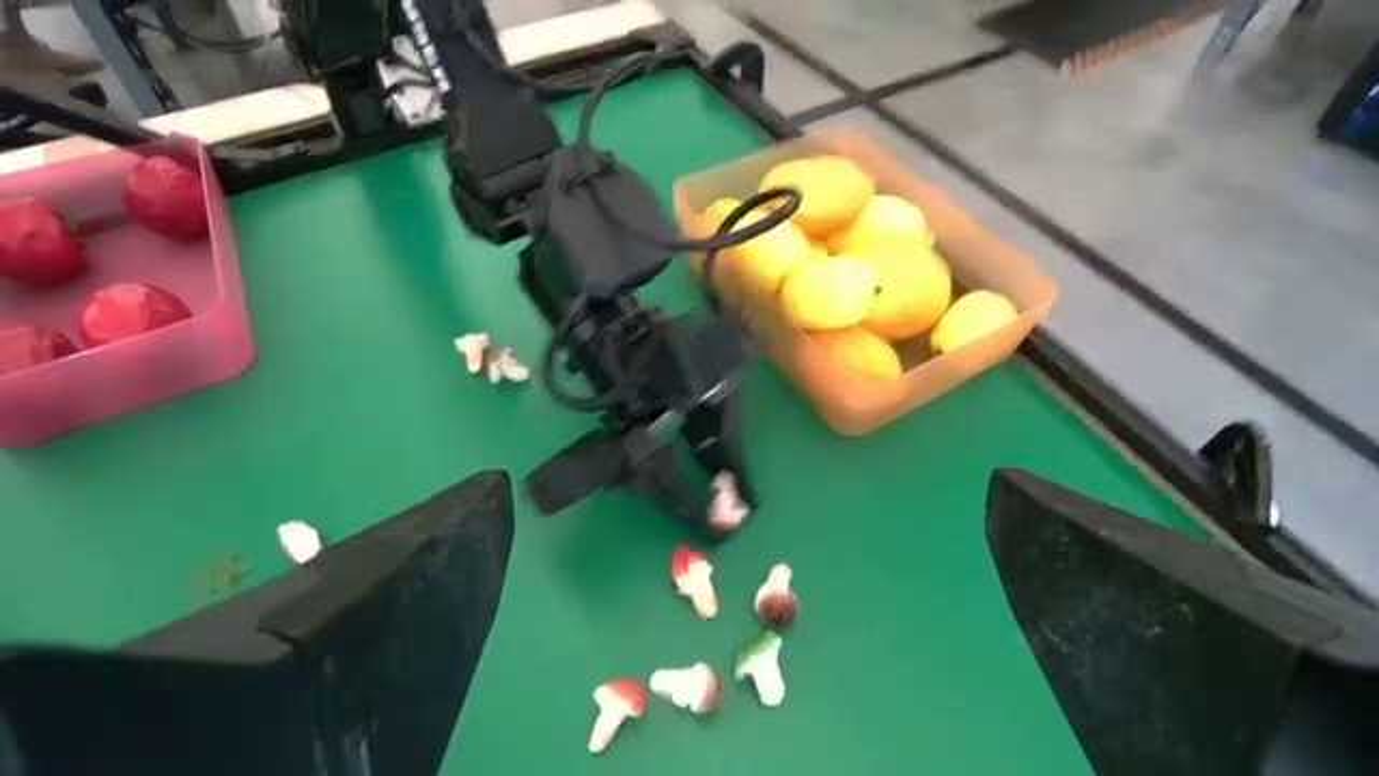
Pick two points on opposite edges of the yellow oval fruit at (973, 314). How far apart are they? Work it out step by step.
Physical size ≈ 5.9 cm
Edges: (931, 335), (1007, 299)
Apparent size = √((1007 − 931)² + (335 − 299)²) = 84 px
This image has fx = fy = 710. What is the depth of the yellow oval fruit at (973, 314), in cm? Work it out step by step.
Distance = focal length × physical size ÷ apparent size = 710 × 5.9 ÷ 84 = 49.9 cm
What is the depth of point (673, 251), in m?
0.352
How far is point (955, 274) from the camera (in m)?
0.560
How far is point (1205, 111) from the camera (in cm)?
242.4
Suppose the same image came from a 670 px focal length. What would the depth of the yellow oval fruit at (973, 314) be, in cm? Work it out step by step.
Distance = focal length × physical size ÷ apparent size = 670 × 5.9 ÷ 84 = 47.1 cm
